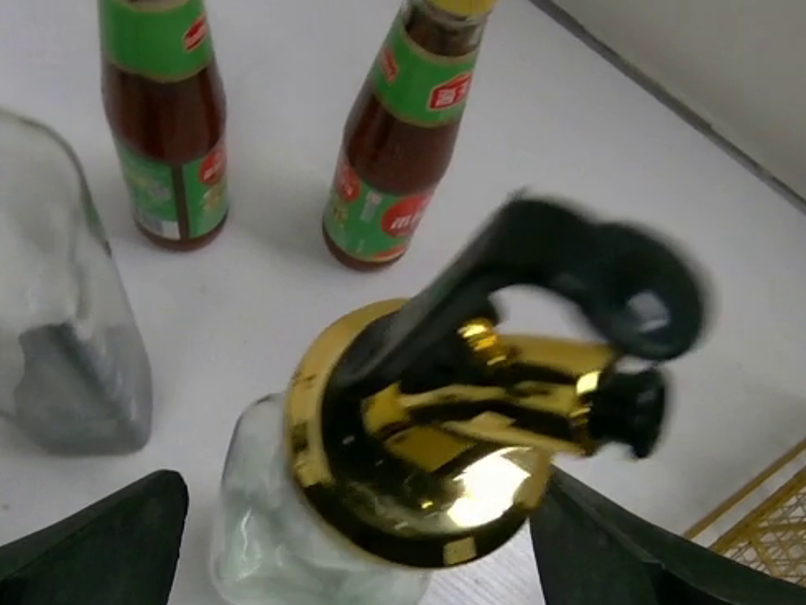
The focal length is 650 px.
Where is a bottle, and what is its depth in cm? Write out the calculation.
Pixel: (162, 81)
Opposite edges: (110, 125), (224, 121)
Size in pixels = √((224 - 110)² + (125 - 121)²) = 114 px
True size ≈ 4.7 cm
Depth = focal length · true size / size in pixels = 650 · 4.7 / 114 = 26.8 cm
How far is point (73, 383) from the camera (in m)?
0.214
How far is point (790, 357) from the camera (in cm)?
43.4
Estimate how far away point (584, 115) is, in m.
0.454
